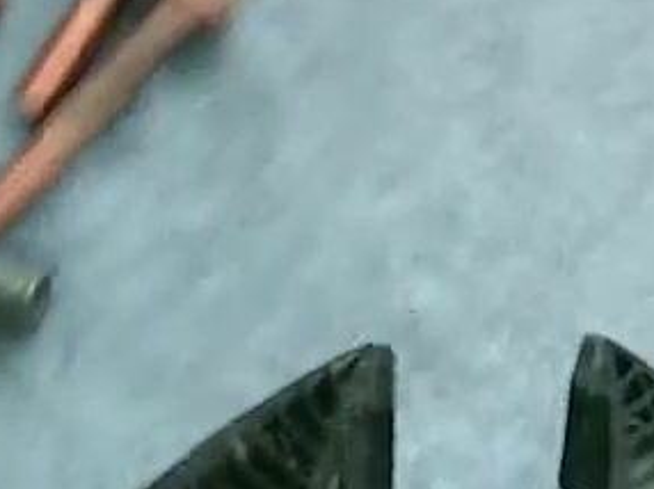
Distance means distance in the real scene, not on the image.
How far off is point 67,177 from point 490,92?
91mm

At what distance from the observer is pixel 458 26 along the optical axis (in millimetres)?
228

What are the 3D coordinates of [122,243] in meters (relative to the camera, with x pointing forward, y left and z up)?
(0.218, 0.041, 0.001)

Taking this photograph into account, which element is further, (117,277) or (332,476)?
(117,277)

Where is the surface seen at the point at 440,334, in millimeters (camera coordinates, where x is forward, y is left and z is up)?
(222, -24, -19)

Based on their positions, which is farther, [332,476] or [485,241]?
[485,241]

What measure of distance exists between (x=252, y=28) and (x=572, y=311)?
0.093 m

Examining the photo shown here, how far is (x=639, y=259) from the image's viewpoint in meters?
0.227

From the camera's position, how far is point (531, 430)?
0.729ft

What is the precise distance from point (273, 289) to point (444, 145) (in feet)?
0.158

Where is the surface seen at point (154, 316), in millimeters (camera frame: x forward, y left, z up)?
(218, 34, -14)

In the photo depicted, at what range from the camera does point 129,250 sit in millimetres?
218

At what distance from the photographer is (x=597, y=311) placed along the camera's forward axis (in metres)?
0.225

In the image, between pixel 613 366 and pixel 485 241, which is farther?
pixel 485 241

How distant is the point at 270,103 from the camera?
0.731ft

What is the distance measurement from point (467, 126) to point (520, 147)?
0.042ft

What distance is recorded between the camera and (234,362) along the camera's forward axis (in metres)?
0.218

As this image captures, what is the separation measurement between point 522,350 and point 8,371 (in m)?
0.104

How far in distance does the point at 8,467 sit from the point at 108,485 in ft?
0.063

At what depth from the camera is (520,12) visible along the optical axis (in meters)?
0.230

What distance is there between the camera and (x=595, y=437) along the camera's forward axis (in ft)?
0.370
